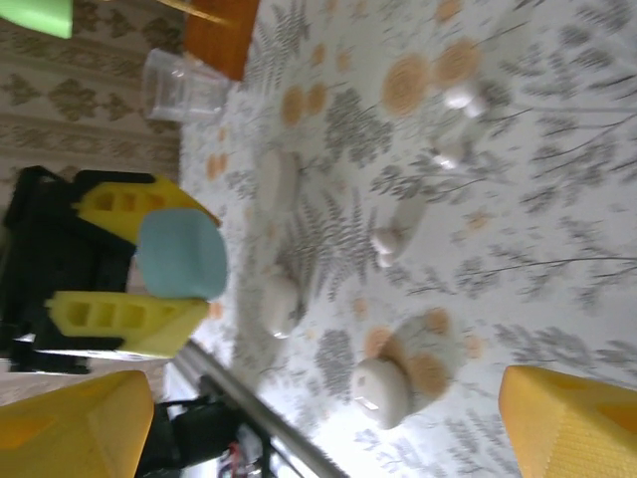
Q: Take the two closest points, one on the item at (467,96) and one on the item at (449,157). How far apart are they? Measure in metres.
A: 0.016
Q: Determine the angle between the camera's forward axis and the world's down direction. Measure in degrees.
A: 53
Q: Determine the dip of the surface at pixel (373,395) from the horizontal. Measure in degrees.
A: 3
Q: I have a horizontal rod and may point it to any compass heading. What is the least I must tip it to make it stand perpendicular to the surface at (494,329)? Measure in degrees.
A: 90
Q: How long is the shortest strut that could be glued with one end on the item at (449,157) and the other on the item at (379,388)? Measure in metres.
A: 0.135
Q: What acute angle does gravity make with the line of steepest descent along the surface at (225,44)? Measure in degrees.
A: 89
